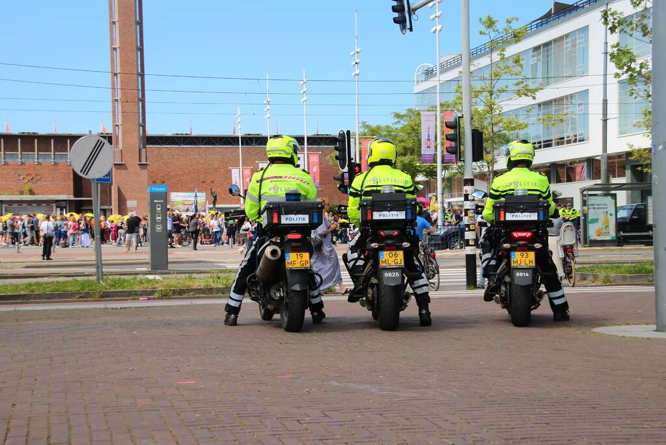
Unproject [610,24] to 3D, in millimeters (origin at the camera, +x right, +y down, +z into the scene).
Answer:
(5636, -4022, 16578)

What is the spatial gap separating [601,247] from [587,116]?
1620 cm

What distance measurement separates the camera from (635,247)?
34.1m

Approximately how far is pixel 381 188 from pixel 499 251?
1.59m

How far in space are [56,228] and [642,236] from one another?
28.0 metres

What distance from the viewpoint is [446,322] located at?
9.70 m

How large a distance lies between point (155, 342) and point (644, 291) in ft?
30.6

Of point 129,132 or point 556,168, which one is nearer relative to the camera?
point 556,168

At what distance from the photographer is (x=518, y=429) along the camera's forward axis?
15.2 ft

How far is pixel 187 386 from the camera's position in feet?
18.7

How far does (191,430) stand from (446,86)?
63.0 meters

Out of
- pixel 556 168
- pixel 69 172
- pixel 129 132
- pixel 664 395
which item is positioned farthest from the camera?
pixel 69 172

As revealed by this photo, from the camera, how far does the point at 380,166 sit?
9.27 m

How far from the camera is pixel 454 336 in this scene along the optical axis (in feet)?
27.6

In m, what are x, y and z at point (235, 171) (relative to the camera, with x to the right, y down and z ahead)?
(-8.47, -4.40, 70.75)

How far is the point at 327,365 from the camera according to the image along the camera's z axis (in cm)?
659

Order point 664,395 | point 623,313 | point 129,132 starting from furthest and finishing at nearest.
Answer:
point 129,132 > point 623,313 > point 664,395

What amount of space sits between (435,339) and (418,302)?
1.13 meters

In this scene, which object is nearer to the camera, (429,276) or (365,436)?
(365,436)

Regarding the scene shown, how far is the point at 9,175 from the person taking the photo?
248 ft

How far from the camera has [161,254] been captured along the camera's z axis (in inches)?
834

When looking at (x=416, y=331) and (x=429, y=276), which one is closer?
(x=416, y=331)

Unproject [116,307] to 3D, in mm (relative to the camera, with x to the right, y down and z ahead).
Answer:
(-3169, 1250, 11961)
